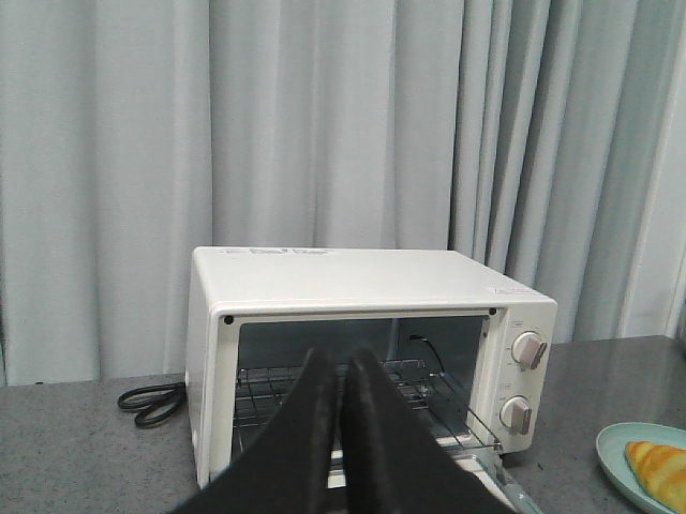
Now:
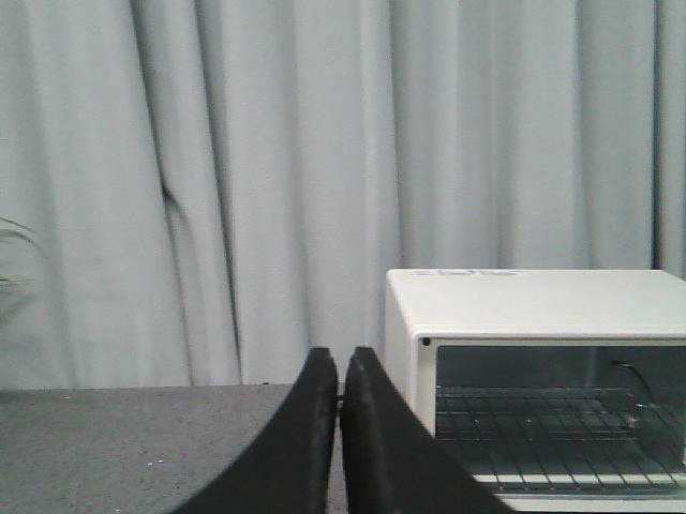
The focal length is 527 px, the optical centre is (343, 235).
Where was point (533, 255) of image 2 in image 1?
[344, 236]
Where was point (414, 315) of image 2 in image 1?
[217, 292]
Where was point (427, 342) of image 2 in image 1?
[229, 320]
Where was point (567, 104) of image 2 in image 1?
[379, 89]
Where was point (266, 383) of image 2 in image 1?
[39, 383]
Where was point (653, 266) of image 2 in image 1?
[447, 249]
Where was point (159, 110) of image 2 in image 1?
out of view
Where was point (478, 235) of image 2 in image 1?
[293, 214]
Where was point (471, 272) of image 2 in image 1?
[283, 250]
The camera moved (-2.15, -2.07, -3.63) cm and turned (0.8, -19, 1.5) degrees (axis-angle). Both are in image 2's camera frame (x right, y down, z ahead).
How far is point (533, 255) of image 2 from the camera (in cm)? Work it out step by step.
Same point in image 1: (344, 236)
Lens distortion: small
With the camera's turn undone = (344, 236) rotated by (-0.8, 19, -1.5) degrees = (526, 241)
Disparity in y = 241 − 255 = -14 px
Pixels from centre = 241 − 235 = 6 px
Depth = (focal length × move down − pixels from centre × move ahead) / disparity = (527 × (-2.07) − 6 × (-3.63)) / (-14) = (-1090.89 − (-21.78)) / (-14) = -1069.11 / (-14) = 76.4 cm
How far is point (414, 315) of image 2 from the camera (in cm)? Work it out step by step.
Same point in image 1: (217, 292)
Lens distortion: small
With the camera's turn undone = (217, 292) rotated by (-0.8, 19, -1.5) degrees = (396, 299)
Disparity in x = 396 − 414 = -18 px
Pixels from centre = 396 − 343 = 53 px
Depth = (focal length × move right − pixels from centre × move ahead) / disparity = (527 × (-2.15) − 53 × (-3.63)) / (-18) = (-1133.05 − (-192.39)) / (-18) = -940.66 / (-18) = 52.3 cm
